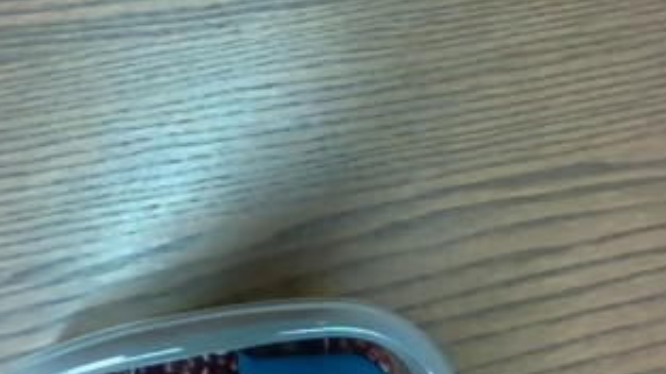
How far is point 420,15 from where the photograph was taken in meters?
0.28

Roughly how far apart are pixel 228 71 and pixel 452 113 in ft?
0.30

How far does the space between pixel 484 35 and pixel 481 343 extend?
4.89 inches

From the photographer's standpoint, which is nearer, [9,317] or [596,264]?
[9,317]

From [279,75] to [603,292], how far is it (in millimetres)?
158

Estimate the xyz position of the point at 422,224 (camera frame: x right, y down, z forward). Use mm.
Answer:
(35, 15, 280)

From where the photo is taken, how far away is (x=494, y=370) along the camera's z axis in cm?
28.3

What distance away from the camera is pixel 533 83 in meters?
0.28

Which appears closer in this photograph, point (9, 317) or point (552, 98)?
point (9, 317)

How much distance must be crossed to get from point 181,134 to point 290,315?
0.324ft

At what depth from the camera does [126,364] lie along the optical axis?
0.20 metres

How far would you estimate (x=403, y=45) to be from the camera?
279 mm

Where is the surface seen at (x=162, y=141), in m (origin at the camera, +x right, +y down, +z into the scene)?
(-0.067, -0.018, 0.268)

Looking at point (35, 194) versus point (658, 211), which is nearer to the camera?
point (35, 194)

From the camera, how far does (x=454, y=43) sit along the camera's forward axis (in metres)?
0.28

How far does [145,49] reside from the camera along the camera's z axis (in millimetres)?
267

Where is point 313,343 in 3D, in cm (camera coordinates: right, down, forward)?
(-0.7, 5.1, 22.3)

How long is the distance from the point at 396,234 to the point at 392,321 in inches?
2.98

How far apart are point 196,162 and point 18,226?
0.07m

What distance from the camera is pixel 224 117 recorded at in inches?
10.66

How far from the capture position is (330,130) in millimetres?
276
